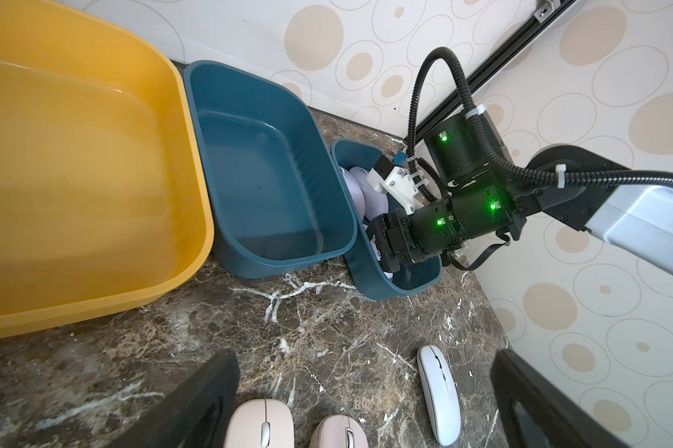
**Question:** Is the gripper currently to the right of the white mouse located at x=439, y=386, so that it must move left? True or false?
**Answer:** false

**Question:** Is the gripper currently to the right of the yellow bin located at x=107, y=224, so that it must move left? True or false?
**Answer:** true

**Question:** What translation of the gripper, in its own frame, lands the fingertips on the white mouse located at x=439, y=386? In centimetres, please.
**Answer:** right: 10.3 centimetres, then down: 25.8 centimetres, then forward: 15.1 centimetres

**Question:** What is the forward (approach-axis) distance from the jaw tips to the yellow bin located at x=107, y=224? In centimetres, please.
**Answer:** 12.6 centimetres

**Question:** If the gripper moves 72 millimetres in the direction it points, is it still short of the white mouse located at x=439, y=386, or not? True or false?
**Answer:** true

